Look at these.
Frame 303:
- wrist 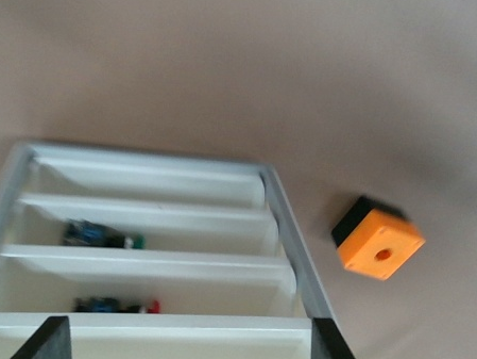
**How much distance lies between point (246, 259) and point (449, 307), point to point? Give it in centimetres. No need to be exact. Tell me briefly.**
The segment joining point (246, 259) and point (449, 307) has a length of 53 cm.

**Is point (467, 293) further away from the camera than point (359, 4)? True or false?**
True

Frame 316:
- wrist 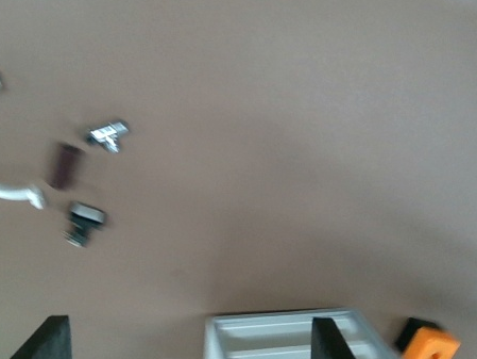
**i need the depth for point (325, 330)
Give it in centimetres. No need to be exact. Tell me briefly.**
The camera is separated from point (325, 330) by 14 cm.

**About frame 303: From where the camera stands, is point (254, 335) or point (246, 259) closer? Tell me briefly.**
Between point (254, 335) and point (246, 259), the one more in the foreground is point (254, 335).

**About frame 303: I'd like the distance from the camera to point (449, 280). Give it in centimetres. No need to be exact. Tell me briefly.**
The camera is separated from point (449, 280) by 69 cm.

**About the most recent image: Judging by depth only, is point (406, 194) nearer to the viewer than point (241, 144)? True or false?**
False

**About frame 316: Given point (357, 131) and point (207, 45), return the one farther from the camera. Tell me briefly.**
Seen from the camera, of point (357, 131) and point (207, 45) the further one is point (357, 131).

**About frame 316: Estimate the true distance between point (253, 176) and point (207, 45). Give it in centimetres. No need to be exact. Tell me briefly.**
Measured in 3D, the distance from point (253, 176) to point (207, 45) is 21 cm.

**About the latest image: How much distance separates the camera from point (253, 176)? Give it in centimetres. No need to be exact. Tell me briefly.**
The camera sees point (253, 176) at a depth of 66 cm.

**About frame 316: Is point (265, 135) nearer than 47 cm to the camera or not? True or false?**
False

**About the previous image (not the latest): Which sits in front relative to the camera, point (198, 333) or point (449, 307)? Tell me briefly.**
In the depth comparison of point (198, 333) and point (449, 307), the closer one is point (198, 333).

